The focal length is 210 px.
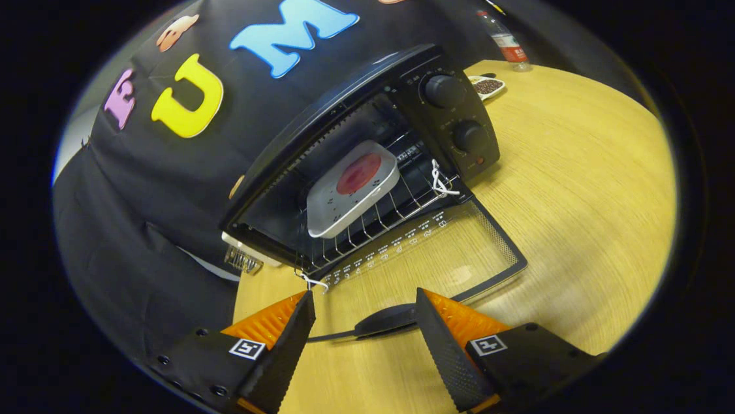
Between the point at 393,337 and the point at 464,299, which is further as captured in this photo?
the point at 393,337

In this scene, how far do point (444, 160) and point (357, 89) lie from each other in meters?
0.125

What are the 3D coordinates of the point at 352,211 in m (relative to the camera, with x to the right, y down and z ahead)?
(-0.017, 0.006, 0.232)

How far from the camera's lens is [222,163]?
57.2cm

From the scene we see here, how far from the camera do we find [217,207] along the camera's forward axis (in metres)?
0.648

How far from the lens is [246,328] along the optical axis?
80mm

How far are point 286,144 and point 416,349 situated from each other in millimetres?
254

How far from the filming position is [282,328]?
3.44 inches

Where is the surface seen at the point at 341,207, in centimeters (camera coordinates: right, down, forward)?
(-3.1, 0.0, 24.8)

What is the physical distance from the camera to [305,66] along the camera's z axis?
45.4 cm

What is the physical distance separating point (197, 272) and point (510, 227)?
1.005m

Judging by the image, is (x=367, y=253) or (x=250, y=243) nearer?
(x=250, y=243)

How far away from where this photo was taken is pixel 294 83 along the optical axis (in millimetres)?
484

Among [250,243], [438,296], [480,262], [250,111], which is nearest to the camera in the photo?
[438,296]

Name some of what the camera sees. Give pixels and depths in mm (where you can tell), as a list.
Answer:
- food [352, 187]
- toaster oven [361, 157]
- door handle [388, 320]: 163 mm

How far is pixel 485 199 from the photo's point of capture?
219 millimetres

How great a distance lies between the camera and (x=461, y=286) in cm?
17.9

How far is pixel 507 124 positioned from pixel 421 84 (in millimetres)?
203
